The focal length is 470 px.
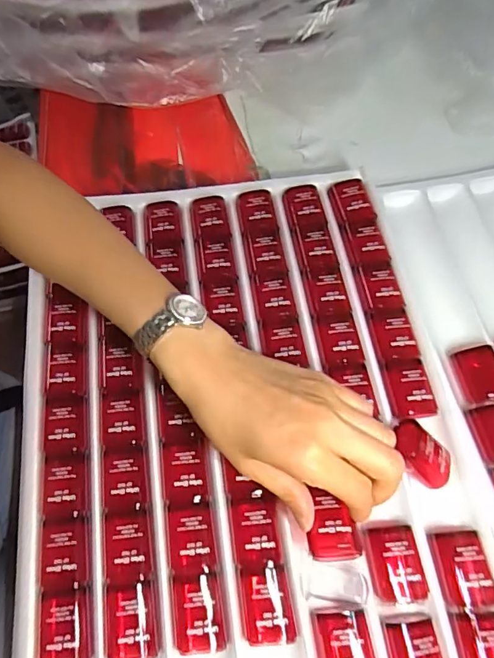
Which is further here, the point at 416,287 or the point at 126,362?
the point at 416,287

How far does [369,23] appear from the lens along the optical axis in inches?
17.32

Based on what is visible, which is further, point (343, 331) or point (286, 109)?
point (286, 109)

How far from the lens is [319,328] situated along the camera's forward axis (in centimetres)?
36.5

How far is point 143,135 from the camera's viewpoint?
0.487 meters

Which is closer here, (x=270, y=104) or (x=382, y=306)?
(x=382, y=306)

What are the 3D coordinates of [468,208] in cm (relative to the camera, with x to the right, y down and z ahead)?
(20.7, -11.9, 48.3)

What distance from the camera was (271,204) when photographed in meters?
0.407

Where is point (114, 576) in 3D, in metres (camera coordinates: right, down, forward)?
(-0.085, 0.153, 0.289)

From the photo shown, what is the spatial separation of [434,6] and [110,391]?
445 millimetres

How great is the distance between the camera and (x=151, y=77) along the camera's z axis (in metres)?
0.397

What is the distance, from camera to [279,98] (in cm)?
47.7

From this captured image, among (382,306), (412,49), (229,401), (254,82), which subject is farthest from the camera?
(412,49)

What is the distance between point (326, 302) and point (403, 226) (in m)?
0.163

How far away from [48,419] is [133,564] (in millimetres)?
111

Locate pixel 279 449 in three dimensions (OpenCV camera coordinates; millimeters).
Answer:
(14, 62, 254)

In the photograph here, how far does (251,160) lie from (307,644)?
0.407 m

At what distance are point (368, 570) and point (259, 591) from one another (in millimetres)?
68

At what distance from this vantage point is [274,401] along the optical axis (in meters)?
0.265

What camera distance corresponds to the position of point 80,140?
1.663 feet

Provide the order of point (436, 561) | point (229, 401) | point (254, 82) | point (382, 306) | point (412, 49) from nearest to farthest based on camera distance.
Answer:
point (229, 401)
point (436, 561)
point (382, 306)
point (254, 82)
point (412, 49)

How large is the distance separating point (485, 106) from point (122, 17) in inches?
14.67

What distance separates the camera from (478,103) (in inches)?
19.97
